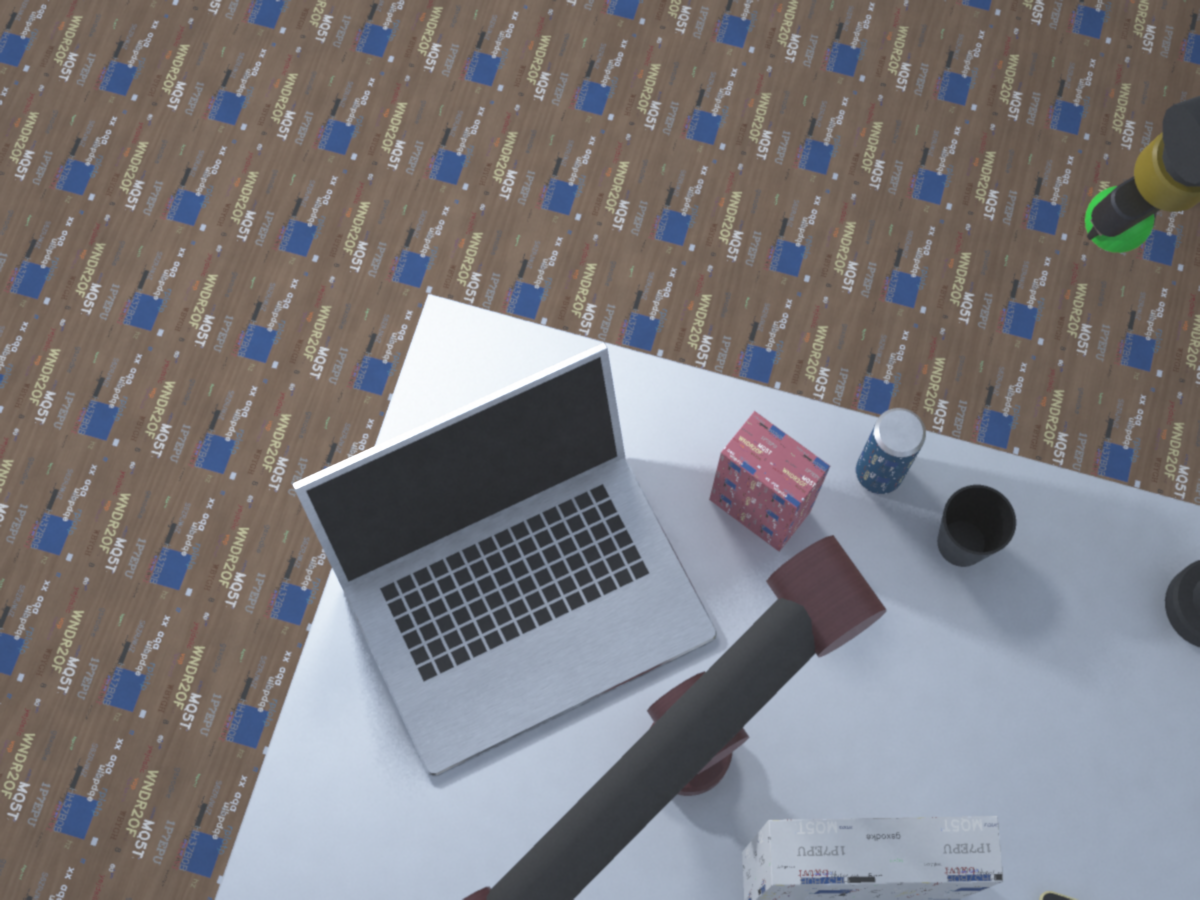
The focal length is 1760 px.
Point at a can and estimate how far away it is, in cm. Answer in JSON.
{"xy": [890, 450], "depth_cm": 178.7}
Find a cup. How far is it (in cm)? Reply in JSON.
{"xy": [975, 525], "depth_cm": 189.6}
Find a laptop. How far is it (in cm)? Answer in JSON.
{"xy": [506, 562], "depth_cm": 186.7}
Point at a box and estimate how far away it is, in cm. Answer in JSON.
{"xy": [873, 859], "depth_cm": 153.3}
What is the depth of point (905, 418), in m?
1.797
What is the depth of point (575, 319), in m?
2.692
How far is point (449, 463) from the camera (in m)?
1.765
